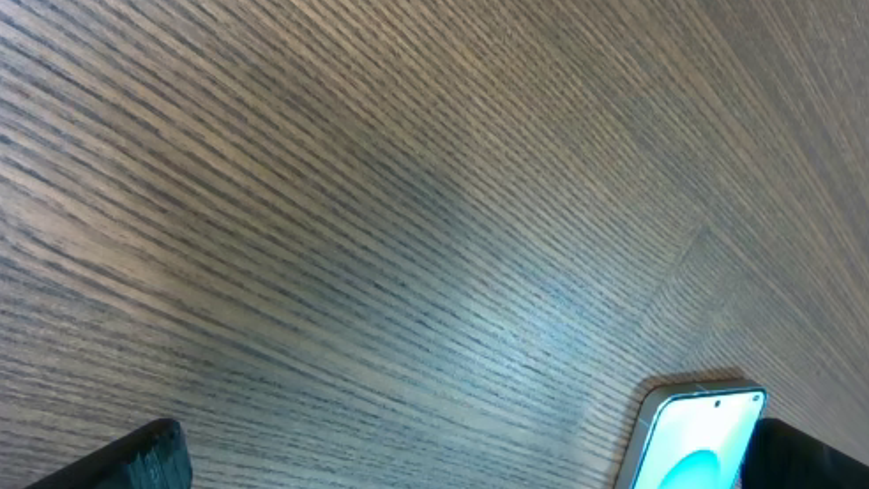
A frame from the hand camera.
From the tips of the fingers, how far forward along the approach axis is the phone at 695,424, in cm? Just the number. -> 9
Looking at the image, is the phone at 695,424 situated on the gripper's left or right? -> right
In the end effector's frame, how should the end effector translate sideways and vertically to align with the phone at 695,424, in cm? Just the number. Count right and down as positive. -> (9, 8)
